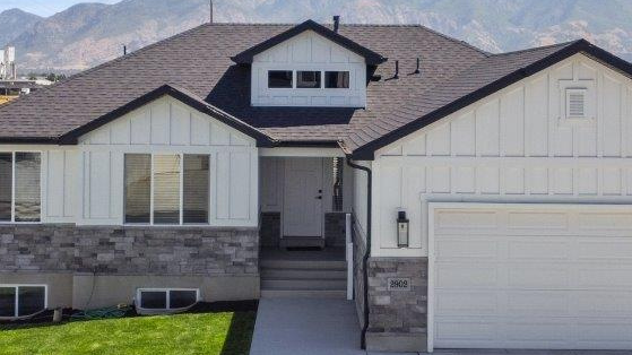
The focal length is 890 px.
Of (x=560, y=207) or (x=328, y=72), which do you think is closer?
(x=560, y=207)

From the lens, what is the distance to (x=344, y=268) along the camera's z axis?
1794 cm

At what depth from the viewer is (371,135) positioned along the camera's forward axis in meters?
15.4

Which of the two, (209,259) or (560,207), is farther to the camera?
(209,259)

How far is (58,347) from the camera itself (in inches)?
557

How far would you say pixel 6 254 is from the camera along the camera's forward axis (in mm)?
17101

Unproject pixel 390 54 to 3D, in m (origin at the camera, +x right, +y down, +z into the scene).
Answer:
(1.88, -3.10, 22.66)

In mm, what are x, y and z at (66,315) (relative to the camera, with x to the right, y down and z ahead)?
(-4698, 2605, 16711)

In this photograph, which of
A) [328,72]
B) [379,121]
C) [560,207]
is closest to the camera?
[560,207]

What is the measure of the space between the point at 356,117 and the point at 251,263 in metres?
4.12

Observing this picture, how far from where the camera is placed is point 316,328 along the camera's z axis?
15069mm

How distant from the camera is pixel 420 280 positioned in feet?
45.4

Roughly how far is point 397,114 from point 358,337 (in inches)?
163

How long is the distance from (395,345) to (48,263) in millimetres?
7211

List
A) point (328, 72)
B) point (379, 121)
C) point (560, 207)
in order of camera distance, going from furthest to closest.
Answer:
point (328, 72) > point (379, 121) > point (560, 207)

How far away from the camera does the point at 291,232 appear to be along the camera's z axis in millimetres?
19875

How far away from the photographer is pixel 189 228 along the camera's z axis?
55.8 feet

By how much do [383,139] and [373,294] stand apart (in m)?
2.40

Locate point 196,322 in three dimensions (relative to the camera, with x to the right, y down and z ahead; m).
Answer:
(-2.08, 2.52, 15.42)

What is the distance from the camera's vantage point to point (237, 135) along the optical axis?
669 inches

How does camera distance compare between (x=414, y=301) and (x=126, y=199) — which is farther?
(x=126, y=199)

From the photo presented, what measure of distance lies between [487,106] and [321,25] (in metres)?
6.50

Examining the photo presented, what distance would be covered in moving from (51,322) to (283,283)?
14.5ft
